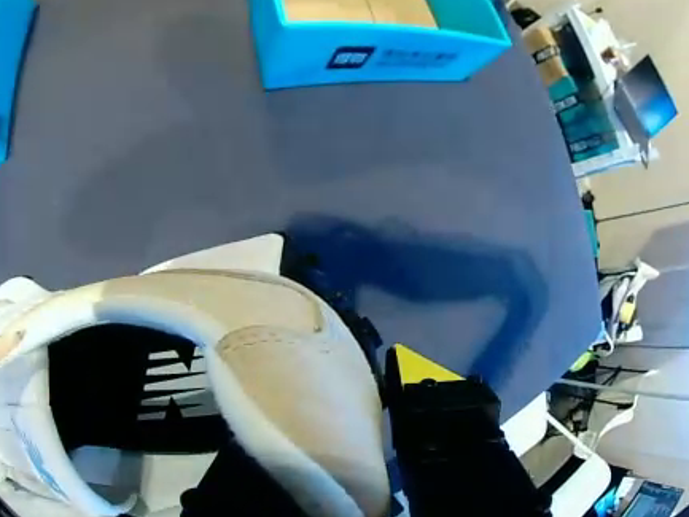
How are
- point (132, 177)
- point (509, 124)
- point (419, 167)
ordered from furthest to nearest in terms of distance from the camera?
point (509, 124)
point (419, 167)
point (132, 177)

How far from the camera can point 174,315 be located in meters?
0.07

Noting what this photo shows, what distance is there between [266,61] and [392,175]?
0.24 m

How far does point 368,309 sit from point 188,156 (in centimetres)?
30.8

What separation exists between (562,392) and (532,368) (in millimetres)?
1453

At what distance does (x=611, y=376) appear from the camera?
4.707ft

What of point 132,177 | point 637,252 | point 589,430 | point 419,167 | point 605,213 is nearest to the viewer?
point 132,177

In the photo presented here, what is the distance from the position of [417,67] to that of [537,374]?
61.3 centimetres

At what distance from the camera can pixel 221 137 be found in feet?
1.28

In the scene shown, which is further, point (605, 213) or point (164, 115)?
point (605, 213)

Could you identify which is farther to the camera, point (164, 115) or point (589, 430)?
point (589, 430)

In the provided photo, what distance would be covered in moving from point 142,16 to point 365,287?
53.5cm

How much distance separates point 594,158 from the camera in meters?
1.12

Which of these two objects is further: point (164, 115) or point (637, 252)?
point (637, 252)

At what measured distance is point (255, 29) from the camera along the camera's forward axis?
39.2 cm

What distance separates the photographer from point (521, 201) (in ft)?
1.86

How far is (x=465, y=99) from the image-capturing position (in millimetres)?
533

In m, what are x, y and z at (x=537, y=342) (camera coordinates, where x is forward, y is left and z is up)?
(0.568, -0.373, -0.176)

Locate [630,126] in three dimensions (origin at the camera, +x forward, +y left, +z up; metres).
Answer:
(0.932, -1.193, 0.520)

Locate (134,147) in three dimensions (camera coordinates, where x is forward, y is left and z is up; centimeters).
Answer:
(34.8, 27.0, 13.2)

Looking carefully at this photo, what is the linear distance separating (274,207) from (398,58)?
0.27 metres

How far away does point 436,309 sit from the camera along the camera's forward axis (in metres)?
0.49

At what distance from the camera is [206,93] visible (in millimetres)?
381
